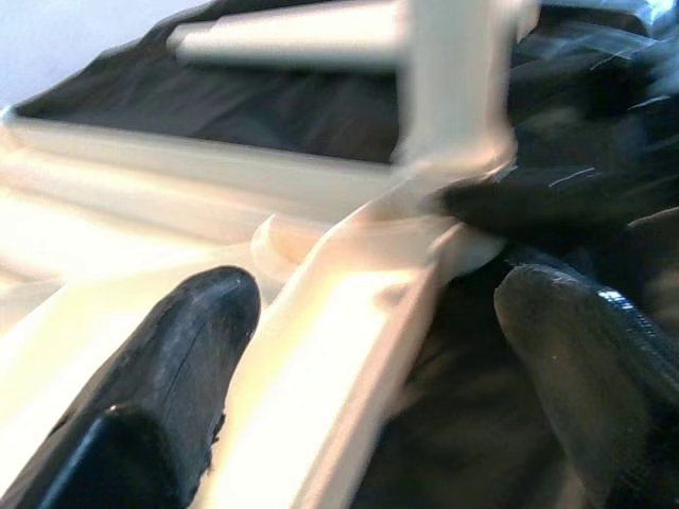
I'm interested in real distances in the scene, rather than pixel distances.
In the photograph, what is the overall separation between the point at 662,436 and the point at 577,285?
0.089 feet

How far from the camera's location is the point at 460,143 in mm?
167

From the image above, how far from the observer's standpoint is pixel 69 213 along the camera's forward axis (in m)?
0.257

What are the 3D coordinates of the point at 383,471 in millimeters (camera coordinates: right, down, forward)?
(13, 70, 139)

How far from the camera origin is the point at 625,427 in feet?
0.210

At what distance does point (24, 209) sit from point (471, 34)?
269 millimetres

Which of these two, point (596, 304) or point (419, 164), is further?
point (419, 164)

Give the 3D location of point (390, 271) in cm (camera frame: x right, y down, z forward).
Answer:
(2.0, 0.7, 18.3)

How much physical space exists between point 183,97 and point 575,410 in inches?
17.14

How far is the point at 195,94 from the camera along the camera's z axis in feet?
1.361

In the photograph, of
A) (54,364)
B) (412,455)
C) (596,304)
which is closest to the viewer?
(596,304)

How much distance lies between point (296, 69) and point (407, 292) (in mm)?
320

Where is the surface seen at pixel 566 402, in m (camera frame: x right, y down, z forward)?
(0.042, 0.028, 0.080)

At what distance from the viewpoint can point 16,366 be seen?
183 mm

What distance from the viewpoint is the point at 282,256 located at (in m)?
0.197

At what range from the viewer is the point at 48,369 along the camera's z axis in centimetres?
18.2

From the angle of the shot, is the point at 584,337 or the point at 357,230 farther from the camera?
the point at 357,230

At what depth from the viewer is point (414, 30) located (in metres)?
0.151

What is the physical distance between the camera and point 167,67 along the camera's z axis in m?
0.496

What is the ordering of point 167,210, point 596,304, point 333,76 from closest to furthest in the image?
point 596,304
point 167,210
point 333,76

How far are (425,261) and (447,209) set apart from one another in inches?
0.99

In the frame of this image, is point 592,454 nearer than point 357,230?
Yes

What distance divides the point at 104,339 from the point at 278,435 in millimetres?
105
